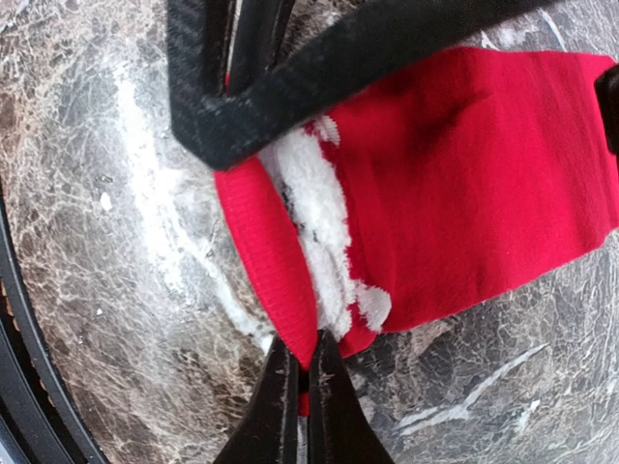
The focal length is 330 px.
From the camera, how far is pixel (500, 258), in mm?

95mm

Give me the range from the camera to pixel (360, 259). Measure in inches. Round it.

4in

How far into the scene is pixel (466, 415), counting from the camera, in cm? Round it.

10cm

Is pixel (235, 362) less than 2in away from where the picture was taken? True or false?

false

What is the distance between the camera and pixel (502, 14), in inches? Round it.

1in

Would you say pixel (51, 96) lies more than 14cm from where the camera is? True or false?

false

